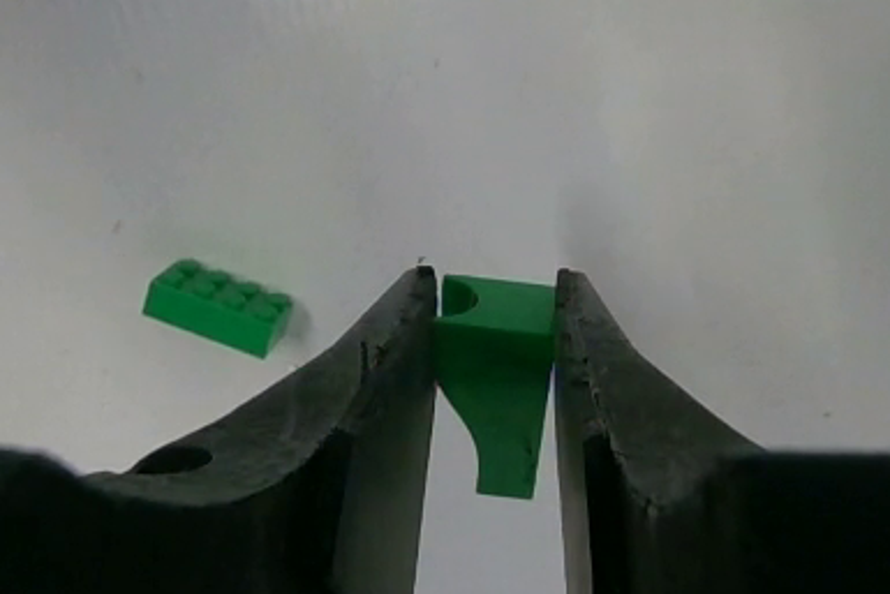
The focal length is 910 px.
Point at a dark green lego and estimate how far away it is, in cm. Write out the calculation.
Location: (193, 297)
Opposite edges: (153, 282), (283, 330)
Size in the image = √((283 − 153)² + (330 − 282)²) = 139 px
Physical size ≈ 3.3 cm
Depth = focal length × physical size / size in the image = 910 × 3.3 / 139 = 21.6 cm
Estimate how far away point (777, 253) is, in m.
0.223
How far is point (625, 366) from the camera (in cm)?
10.2
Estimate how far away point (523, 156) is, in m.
0.220
